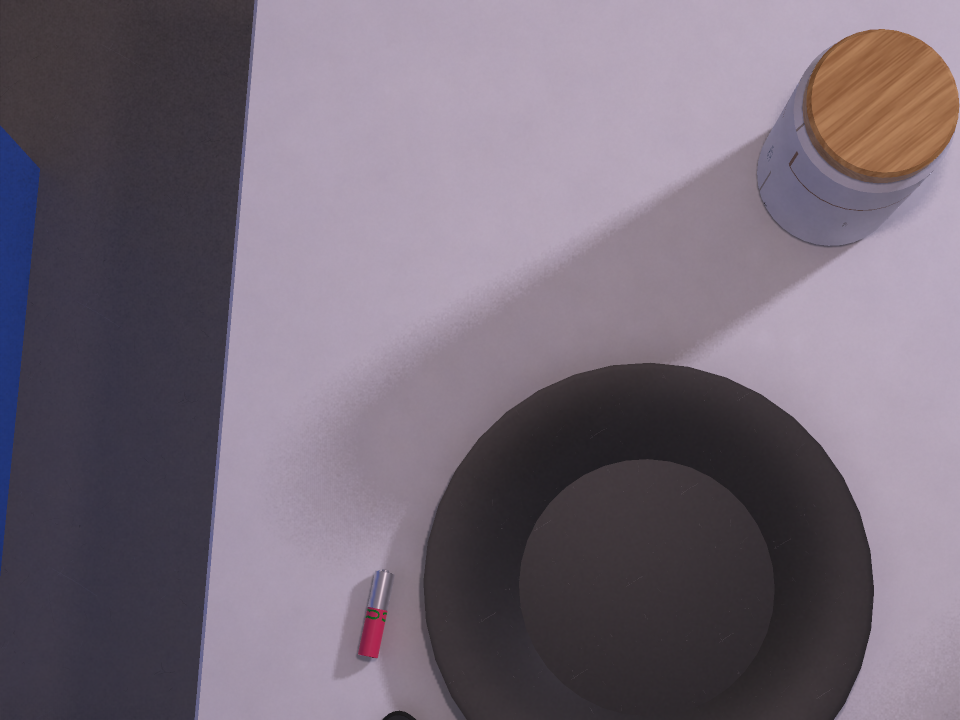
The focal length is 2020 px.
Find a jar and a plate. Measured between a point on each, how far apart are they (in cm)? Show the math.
Jar: pixel (858, 136), depth ≈ 92.1 cm
Plate: pixel (648, 558), depth ≈ 103.9 cm
Difference in the image plane ≈ 22.2 cm
Depth difference = 103.9 − 92.1 = 11.8 cm
Distance = √(difference in the image plane² + depth difference²) = √(22.2² + 11.8²) = 25.1 cm
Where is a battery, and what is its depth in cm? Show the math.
Location: (376, 613)
Edge pixels: (367, 656), (385, 569)
Size in pixels = √((385 − 367)² + (656 − 569)²) = 89 px
Physical size ≈ 4.5 cm
Depth = focal length × physical size ÷ size in pixels = 2020 × 4.5 ÷ 89 = 102.1 cm
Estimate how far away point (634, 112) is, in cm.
107.7
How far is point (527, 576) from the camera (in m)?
1.038
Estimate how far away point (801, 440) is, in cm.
103.6
